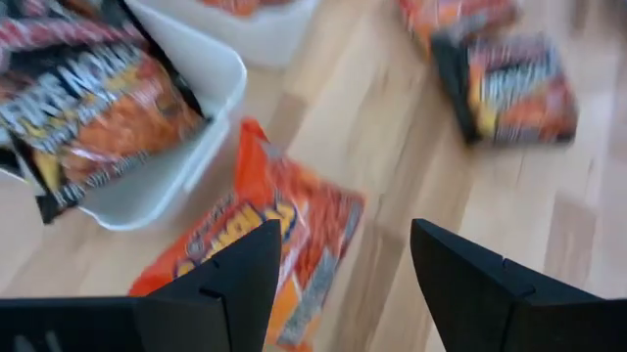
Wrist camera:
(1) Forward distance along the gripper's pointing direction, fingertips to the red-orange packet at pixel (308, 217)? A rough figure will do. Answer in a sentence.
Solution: The remaining forward travel before the fingers are even with the red-orange packet at pixel (308, 217) is 0.11 metres.
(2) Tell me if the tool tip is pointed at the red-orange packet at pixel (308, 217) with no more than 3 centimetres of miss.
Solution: No.
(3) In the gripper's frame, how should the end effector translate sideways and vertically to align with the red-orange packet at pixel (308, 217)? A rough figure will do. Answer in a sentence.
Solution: In gripper coordinates, pointing the fingers straight at the red-orange packet at pixel (308, 217) calls for a shift of 0.02 metres left and 0.05 metres down.
